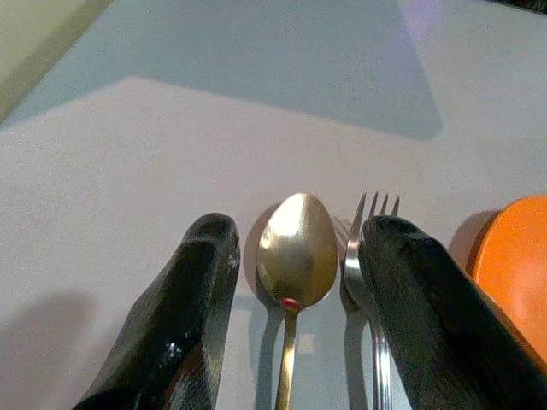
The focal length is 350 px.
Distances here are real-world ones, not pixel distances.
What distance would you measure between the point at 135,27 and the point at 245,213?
0.608 feet

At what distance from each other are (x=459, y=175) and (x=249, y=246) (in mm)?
148

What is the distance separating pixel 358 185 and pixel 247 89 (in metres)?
0.103

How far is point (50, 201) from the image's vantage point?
15.8 centimetres

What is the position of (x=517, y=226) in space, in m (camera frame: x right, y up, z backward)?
(0.130, -0.013, -0.185)

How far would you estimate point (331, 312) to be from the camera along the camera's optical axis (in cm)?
15.0

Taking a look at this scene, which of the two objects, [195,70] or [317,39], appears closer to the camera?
[195,70]

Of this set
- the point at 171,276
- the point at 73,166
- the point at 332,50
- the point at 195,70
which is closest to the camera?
the point at 171,276

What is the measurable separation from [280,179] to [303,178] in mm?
14

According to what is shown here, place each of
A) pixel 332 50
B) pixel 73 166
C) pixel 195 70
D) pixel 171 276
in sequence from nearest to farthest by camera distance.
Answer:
pixel 171 276, pixel 73 166, pixel 195 70, pixel 332 50

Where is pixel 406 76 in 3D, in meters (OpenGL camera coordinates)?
(0.111, 0.106, -0.290)

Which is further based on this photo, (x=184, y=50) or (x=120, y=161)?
(x=184, y=50)

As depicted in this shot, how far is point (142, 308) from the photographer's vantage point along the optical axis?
0.212 feet

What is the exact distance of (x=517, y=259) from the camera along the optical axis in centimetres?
17.4

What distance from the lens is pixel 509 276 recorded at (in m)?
0.168

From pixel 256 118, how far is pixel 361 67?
12.0cm

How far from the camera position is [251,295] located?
148mm

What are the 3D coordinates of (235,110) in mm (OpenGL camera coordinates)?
(-25, 58, -221)

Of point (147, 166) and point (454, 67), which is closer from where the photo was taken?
point (147, 166)

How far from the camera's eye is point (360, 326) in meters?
0.149

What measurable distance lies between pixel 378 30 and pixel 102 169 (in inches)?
11.44

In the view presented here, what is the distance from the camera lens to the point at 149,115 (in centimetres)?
20.4

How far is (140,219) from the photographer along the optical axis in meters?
0.161
